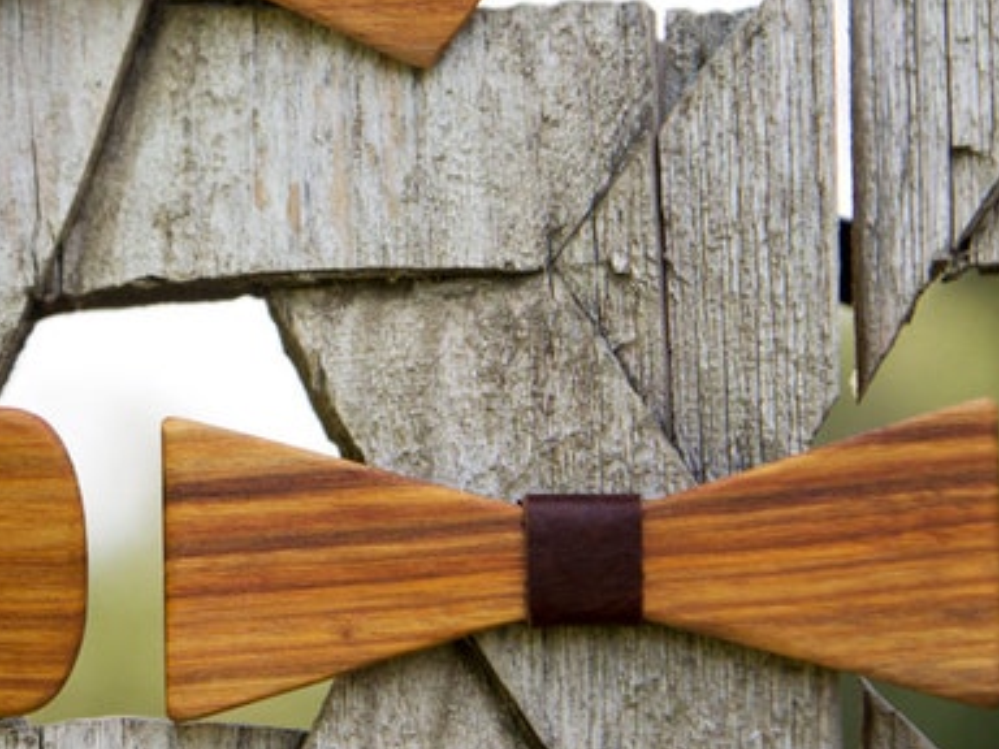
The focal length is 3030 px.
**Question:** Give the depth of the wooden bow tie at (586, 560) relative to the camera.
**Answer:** about 41.9 cm

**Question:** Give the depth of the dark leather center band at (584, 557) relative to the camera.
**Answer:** about 41.9 cm

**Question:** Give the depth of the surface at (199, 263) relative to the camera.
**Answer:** about 43.6 cm

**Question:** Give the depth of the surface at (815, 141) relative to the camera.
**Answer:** about 43.6 cm

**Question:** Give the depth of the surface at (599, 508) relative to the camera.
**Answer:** about 42.0 cm

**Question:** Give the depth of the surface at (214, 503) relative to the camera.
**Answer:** about 42.0 cm

